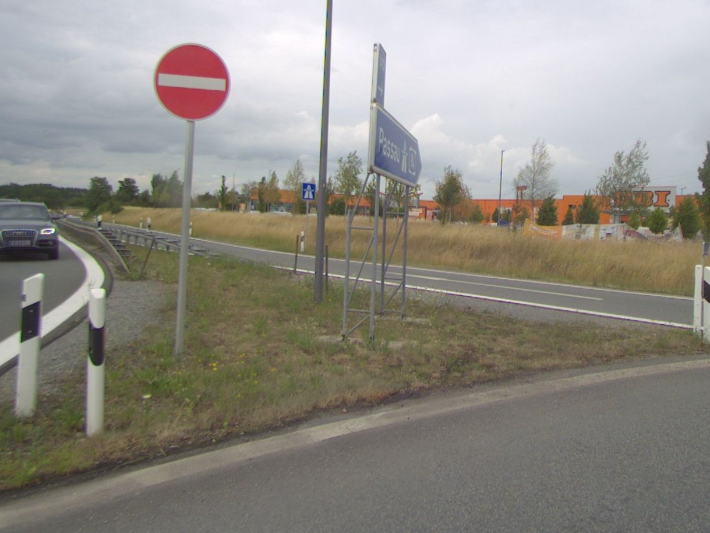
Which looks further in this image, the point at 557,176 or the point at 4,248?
the point at 557,176

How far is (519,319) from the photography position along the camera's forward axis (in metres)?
9.14

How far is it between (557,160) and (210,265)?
36.4 meters

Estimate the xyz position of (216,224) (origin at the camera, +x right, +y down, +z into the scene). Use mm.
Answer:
(-12012, -3631, 52626)

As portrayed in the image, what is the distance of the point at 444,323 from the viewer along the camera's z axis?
8477mm

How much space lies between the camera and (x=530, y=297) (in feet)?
37.6

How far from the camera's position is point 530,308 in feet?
33.5

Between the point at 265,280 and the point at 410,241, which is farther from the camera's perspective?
the point at 410,241

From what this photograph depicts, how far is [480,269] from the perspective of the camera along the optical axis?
19767 millimetres

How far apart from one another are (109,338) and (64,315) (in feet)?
6.37

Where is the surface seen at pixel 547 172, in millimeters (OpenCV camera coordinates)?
(15409, -7179, 44601)

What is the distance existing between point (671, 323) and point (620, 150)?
1160 inches

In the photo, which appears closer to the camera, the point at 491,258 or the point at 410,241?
the point at 491,258

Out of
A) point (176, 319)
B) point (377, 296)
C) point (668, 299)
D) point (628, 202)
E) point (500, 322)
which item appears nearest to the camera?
point (176, 319)

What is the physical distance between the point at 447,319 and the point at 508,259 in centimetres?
1501

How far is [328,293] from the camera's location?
10.9 meters

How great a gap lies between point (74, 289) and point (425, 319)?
6660 mm

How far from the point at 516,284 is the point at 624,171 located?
81.3 ft

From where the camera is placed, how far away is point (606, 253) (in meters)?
22.7

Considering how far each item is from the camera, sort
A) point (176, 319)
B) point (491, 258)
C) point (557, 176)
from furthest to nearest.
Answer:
point (557, 176) → point (491, 258) → point (176, 319)

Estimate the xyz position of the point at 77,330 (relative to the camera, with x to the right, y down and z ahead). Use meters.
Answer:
(-3.31, 0.73, 7.44)

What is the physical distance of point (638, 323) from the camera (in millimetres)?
8867

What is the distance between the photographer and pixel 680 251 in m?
23.0
